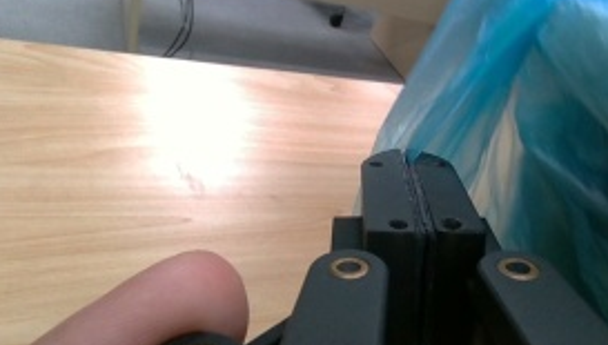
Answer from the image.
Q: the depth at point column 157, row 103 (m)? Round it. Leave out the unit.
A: 0.37
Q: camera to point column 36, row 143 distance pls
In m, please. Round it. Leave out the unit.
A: 0.30
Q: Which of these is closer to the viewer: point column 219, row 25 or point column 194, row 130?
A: point column 194, row 130
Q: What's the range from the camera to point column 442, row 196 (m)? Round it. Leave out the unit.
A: 0.09
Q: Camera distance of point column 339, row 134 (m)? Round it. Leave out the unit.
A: 0.40
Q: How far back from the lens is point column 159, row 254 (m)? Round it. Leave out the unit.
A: 0.26
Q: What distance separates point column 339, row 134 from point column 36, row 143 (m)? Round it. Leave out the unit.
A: 0.21
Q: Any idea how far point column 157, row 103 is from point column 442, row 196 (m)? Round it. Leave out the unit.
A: 0.31
